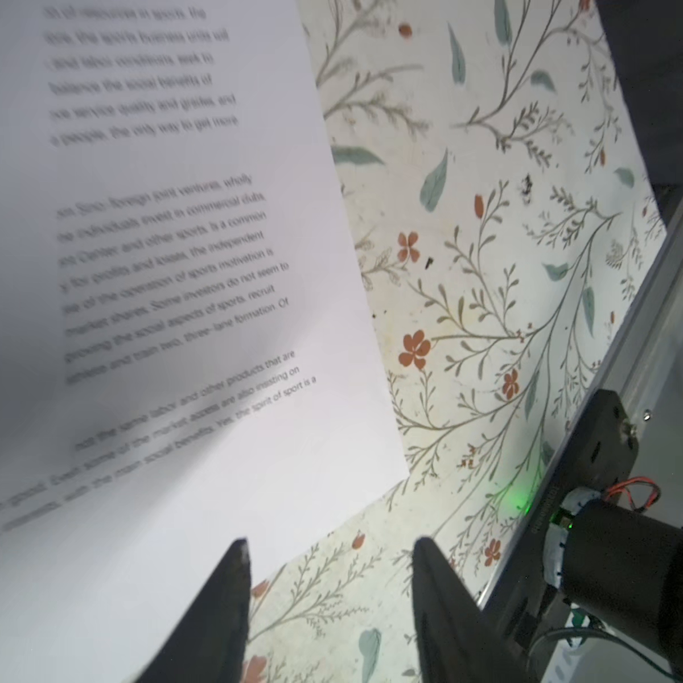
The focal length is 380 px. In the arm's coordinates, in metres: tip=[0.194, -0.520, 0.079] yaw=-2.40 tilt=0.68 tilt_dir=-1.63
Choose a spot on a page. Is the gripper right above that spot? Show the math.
Page: at (85, 382)
Spot straight below the gripper: (245, 481)
Offset right in the image: about -0.051 m
Offset up in the image: about 0.039 m
Image right, in the arm's axes = (cos(yaw), sin(yaw)) = (cos(-2.40), sin(-2.40)) = (-0.737, -0.675)
Image up, in the arm's axes = (-sin(yaw), cos(yaw)) = (0.675, -0.737)
Move = offset right * image right + offset up * image up = -0.051 * (-0.737, -0.675) + 0.039 * (0.675, -0.737) = (0.064, 0.006) m
New position = tip + move = (0.194, -0.520) + (0.064, 0.006) = (0.258, -0.514) m
Distance to move = sqrt(0.064^2 + 0.006^2) = 0.064 m
Lined up (within 0.02 m)? 0.064 >= 0.02, so no
